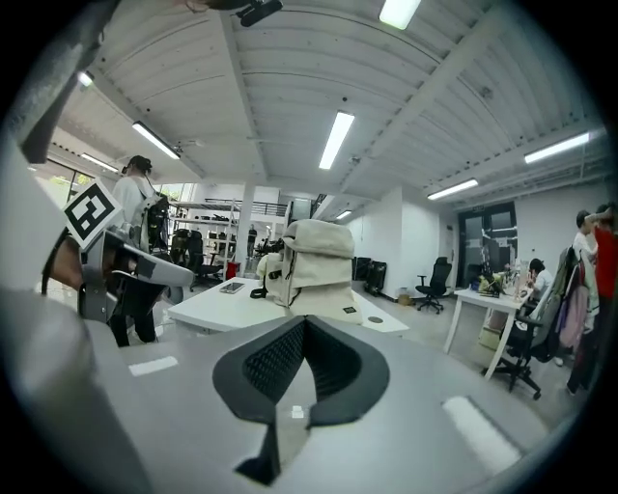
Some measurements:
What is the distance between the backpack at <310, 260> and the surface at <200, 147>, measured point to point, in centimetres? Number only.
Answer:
335
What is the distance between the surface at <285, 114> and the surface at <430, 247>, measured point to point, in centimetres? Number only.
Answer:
417
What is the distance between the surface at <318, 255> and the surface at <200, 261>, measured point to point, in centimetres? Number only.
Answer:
274
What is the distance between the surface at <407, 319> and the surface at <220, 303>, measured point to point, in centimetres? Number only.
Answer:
267
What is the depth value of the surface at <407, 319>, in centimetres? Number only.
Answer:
195
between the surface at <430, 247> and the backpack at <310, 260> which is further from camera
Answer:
surface at <430, 247>
